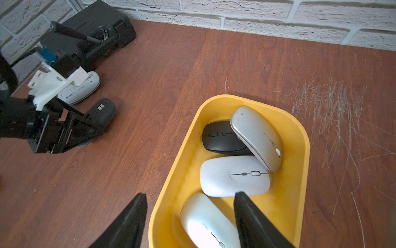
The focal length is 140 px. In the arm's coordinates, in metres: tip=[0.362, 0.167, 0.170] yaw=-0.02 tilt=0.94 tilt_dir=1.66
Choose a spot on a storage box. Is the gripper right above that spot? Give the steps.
Storage box: at (227, 97)
Going straight down, the gripper lands at: (203, 199)
Gap right in the image ≈ 0.047 m
Gap up in the image ≈ 0.145 m
Image right, in the arm's axes = (cos(yaw), sin(yaw)) = (cos(-0.02), sin(-0.02)) = (1.000, -0.020)
Image up, in the arm's axes = (-sin(yaw), cos(yaw)) = (0.020, 1.000)
Move = gap right * image right + gap up * image up = 0.047 * (1.000, -0.020) + 0.145 * (0.020, 1.000) = (0.050, 0.144) m
Goal = tip + move = (0.362, 0.167) + (0.050, 0.144) = (0.412, 0.311) m
Distance to move = sqrt(0.050^2 + 0.144^2) = 0.152 m
Lined up (within 0.02 m)? 0.152 >= 0.02, so no
